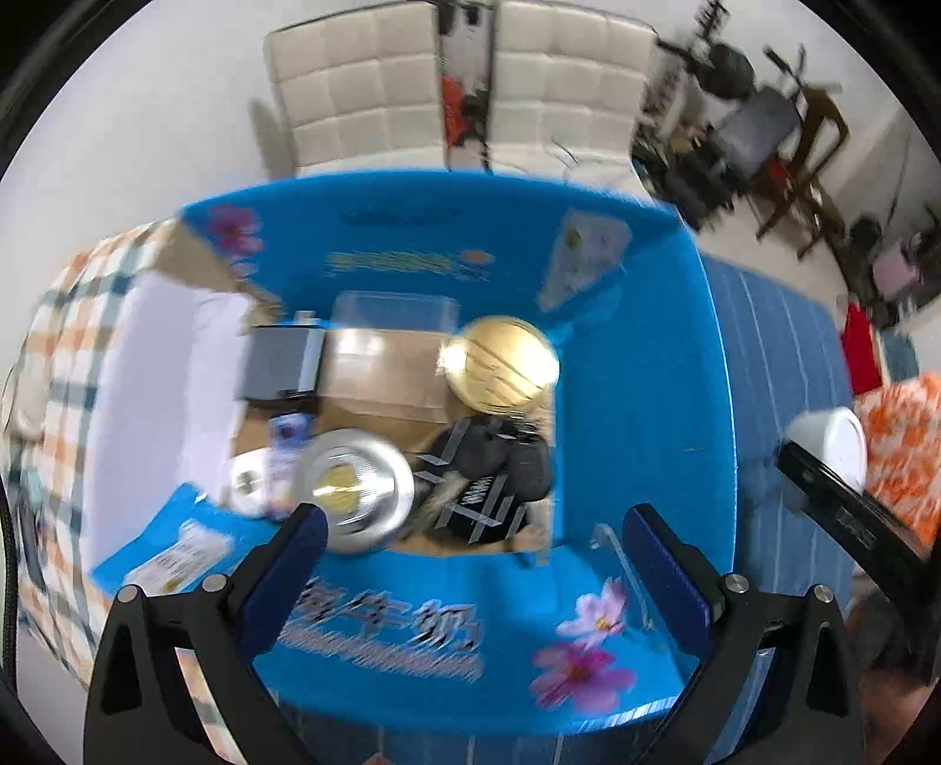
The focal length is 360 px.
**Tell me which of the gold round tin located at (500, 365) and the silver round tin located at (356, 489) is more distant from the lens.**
I think the gold round tin.

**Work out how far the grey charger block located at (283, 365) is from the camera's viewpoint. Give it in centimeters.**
Roughly 21.0 cm.

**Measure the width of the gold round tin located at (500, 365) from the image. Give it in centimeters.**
Roughly 6.6 cm.

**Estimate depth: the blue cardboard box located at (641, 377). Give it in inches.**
Close to 7.0 in.

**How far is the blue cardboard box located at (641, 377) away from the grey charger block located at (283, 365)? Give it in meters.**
~0.217 m

